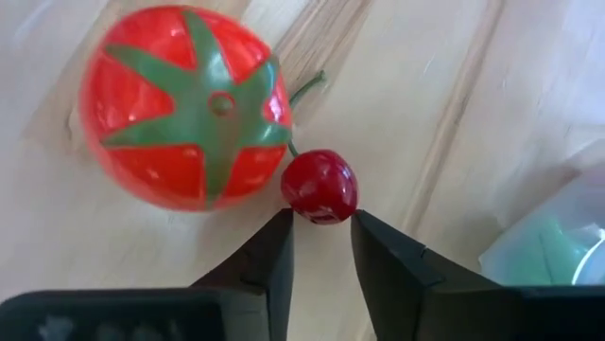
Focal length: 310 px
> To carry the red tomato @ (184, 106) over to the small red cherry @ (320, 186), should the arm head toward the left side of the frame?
no
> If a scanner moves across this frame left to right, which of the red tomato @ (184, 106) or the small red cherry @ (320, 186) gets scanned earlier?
the red tomato
